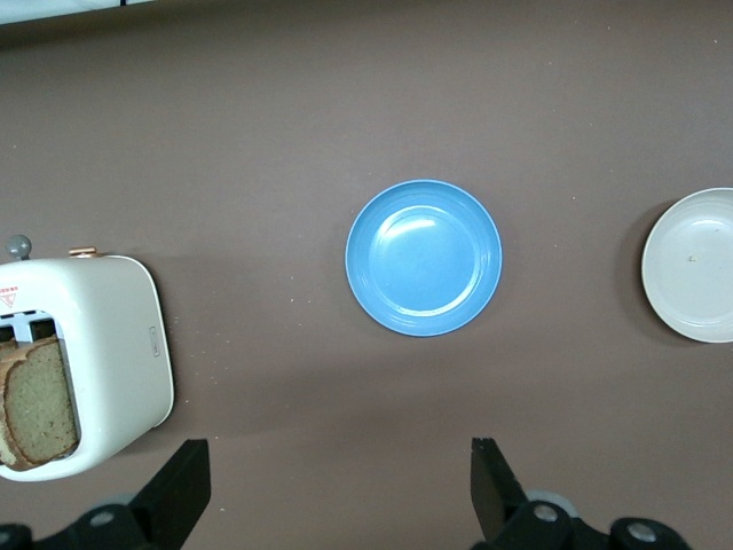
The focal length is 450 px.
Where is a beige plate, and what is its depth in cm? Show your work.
Location: (692, 267)
Endpoints: (686, 196), (686, 337)
Apparent span = 337 - 196 = 141 px
Real span: about 18.0 cm
Depth = focal length * real span / apparent span = 450 * 18.0 / 141 = 57.4 cm
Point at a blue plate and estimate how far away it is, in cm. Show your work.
Location: (424, 258)
Endpoints: (345, 258), (502, 258)
Apparent span = 502 - 345 = 157 px
Real span: about 20.0 cm
Depth = focal length * real span / apparent span = 450 * 20.0 / 157 = 57.3 cm
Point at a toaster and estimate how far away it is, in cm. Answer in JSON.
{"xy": [110, 343], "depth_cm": 46.9}
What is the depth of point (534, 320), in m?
0.59
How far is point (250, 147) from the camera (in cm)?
58.3
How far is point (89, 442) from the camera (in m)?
0.44
